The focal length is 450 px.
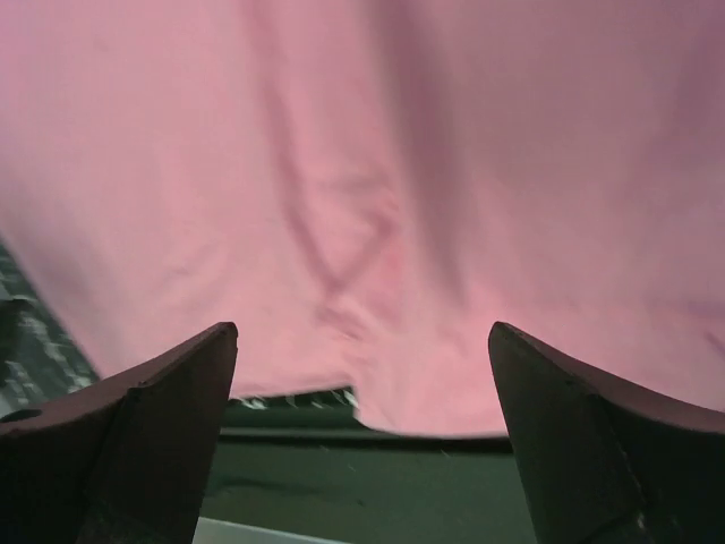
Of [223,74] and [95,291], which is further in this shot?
[95,291]

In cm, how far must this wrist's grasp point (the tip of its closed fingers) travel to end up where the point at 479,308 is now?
11.2

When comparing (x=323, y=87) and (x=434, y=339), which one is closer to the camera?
(x=323, y=87)

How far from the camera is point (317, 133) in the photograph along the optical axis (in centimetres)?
23.7

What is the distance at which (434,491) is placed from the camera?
1.083 feet

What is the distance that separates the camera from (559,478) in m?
0.10

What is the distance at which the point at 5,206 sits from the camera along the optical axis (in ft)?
1.32

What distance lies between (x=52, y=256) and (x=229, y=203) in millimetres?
238

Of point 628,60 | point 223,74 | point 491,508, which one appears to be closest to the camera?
point 628,60

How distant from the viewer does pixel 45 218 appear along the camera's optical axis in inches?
15.09

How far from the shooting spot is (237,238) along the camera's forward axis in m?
0.30

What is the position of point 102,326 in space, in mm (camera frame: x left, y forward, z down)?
(258, 429, 49)

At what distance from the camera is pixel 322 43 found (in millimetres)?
214

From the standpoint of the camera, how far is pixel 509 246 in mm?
221

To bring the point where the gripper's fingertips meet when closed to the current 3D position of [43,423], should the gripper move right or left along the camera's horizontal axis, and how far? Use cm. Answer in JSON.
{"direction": "left", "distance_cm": 4.9}

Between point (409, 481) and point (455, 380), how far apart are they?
117 millimetres

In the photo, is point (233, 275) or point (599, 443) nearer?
point (599, 443)

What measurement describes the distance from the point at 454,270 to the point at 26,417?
0.20m

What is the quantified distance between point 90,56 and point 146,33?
2.14 inches

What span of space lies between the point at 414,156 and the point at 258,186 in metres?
0.10

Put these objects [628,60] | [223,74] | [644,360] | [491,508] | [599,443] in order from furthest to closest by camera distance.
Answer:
[491,508] → [223,74] → [644,360] → [628,60] → [599,443]

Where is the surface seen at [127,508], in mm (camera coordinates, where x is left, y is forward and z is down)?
(45, 82, 43)

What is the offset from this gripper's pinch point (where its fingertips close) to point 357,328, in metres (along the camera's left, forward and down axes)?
(0.004, 0.134, 0.013)

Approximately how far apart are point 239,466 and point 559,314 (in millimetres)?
350

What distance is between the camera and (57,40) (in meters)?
0.28

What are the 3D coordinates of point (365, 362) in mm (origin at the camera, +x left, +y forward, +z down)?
(1, 290, 56)

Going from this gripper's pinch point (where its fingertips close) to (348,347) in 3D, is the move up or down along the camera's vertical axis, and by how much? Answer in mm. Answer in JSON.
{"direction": "down", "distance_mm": 27}
